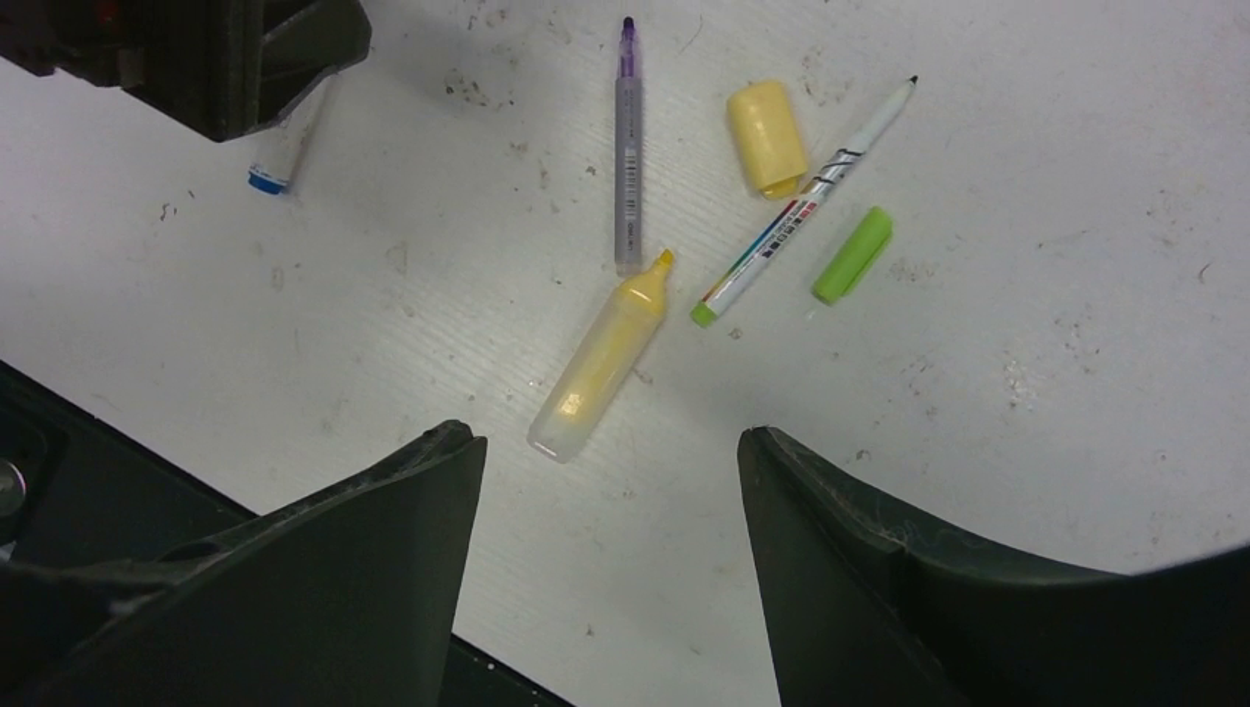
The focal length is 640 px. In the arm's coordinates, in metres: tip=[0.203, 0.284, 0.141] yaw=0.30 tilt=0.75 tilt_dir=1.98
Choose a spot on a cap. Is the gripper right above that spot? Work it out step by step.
Cap: pixel (870, 239)
Spot straight below the gripper: (641, 358)
Error right in the image ~ 0.094 m
Error up in the image ~ 0.050 m
Image right, in the arm's axes = (cos(yaw), sin(yaw)) = (cos(0.30), sin(0.30)) = (0.955, 0.296)
Image up, in the arm's axes = (-sin(yaw), cos(yaw)) = (-0.296, 0.955)
Move = error right * image right + error up * image up = 0.094 * (0.955, 0.296) + 0.050 * (-0.296, 0.955) = (0.075, 0.076) m
New position = tip + move = (0.203, 0.284) + (0.075, 0.076) = (0.278, 0.360) m
Length of the move = sqrt(0.075**2 + 0.076**2) = 0.107 m
Lined up (within 0.02 m)? 0.107 >= 0.02, so no
